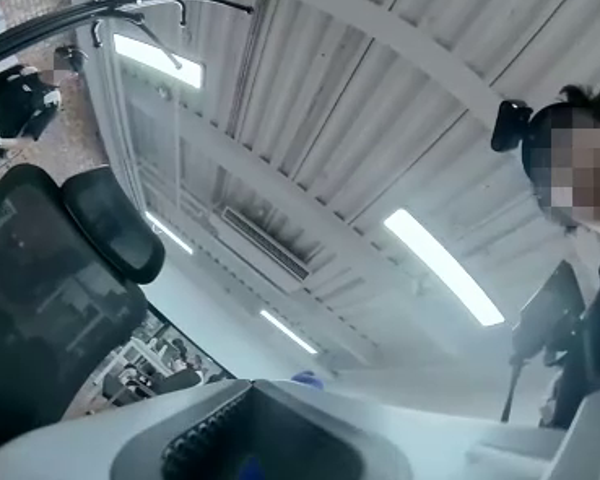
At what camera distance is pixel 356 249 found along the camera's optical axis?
238.4 cm

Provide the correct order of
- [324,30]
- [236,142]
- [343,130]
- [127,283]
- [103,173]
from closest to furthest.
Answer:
[103,173] → [127,283] → [324,30] → [343,130] → [236,142]

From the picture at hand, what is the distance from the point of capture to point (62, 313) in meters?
0.365

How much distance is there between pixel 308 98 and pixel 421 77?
2.745ft

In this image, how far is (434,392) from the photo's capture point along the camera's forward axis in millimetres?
2349

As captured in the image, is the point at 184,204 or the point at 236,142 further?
the point at 184,204

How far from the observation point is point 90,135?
7.951 ft

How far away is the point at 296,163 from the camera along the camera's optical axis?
229.3 cm

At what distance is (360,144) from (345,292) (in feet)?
6.194

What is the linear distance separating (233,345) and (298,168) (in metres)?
2.961

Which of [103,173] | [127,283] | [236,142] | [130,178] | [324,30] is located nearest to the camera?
[103,173]

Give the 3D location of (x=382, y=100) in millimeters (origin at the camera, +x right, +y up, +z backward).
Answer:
(593, 948, -1584)

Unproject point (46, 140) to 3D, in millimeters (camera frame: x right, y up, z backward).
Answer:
(-2865, 1248, -1819)

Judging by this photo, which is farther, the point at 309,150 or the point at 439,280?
the point at 309,150

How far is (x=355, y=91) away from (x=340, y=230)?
1223 millimetres

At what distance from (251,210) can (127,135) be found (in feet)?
6.789

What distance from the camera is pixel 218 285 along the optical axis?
158.89 inches

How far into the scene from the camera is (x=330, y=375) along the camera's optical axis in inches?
154.61

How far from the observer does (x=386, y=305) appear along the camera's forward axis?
2.878m

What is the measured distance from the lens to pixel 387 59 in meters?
1.386

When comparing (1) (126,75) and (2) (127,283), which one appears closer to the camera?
(2) (127,283)

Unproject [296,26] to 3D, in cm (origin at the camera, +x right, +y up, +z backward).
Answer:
(4.7, 150.3, -146.0)

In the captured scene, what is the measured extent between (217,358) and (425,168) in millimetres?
3711
